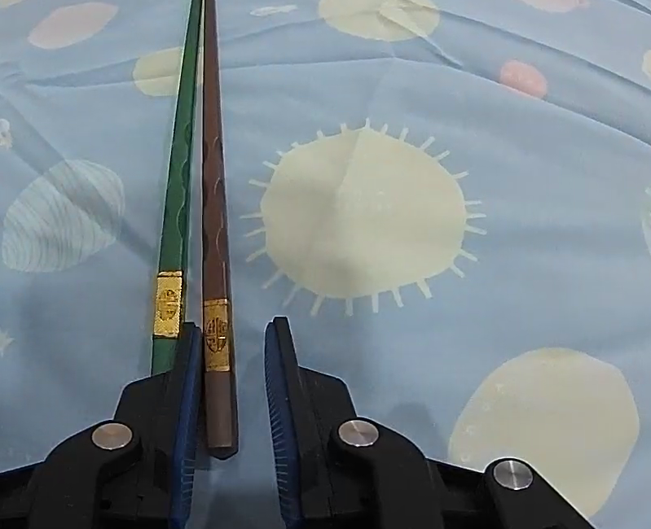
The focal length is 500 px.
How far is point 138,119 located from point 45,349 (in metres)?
0.092

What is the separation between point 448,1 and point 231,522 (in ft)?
0.722

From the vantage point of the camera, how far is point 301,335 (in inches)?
5.08

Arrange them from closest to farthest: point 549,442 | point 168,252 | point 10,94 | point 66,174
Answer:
point 549,442 → point 168,252 → point 66,174 → point 10,94

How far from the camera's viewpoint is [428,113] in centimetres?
16.9

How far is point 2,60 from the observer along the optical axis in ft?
0.654

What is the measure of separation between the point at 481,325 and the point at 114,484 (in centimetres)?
9.7

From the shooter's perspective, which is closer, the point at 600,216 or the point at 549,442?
the point at 549,442

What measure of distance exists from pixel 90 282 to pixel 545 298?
13.1 cm

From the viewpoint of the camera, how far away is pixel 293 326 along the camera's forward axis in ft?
0.428

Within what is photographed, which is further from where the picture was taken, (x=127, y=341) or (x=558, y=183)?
(x=558, y=183)

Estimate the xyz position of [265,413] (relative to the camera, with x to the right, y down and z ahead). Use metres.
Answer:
(-0.014, 0.036, 0.119)

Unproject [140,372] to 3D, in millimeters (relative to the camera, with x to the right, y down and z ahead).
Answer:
(-47, 29, 123)

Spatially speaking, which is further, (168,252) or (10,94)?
(10,94)

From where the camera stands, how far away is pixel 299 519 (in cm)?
6.9

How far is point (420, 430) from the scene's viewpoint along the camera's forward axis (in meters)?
0.117

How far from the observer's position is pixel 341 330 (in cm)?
13.0

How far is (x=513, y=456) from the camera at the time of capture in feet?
0.368

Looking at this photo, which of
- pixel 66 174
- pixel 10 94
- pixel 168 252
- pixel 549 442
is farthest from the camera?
pixel 10 94

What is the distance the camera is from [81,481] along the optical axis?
0.064m

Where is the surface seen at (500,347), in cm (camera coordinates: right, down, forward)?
(4.6, 2.2, 12.7)

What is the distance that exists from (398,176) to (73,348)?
0.109 m

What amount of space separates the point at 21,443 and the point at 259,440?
6.4 cm
